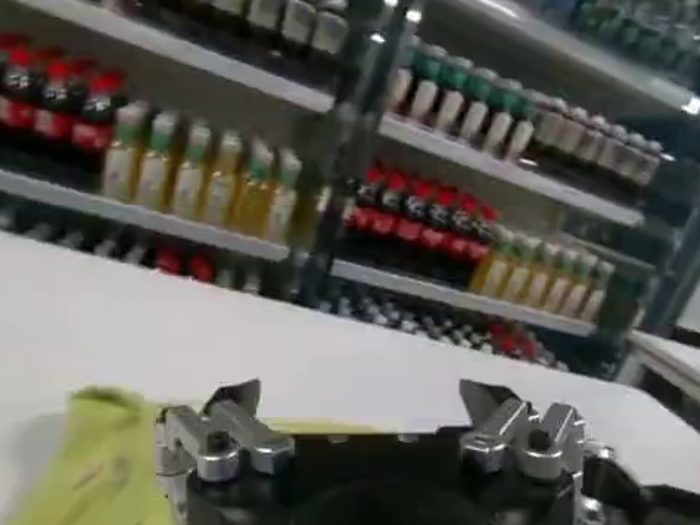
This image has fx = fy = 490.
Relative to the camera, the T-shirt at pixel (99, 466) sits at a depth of 27.6 centimetres.
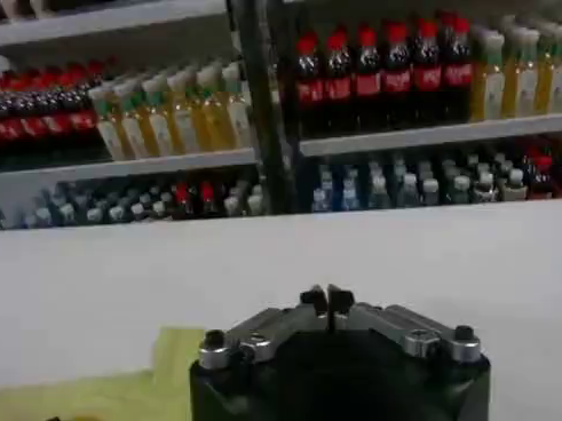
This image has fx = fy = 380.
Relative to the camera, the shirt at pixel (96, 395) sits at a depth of 29.1 centimetres.
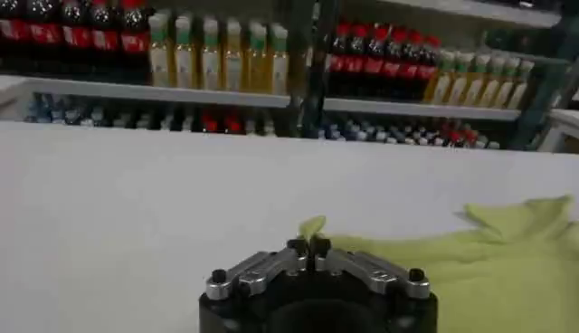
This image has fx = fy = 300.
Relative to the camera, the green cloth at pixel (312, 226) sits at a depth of 31.6 centimetres.
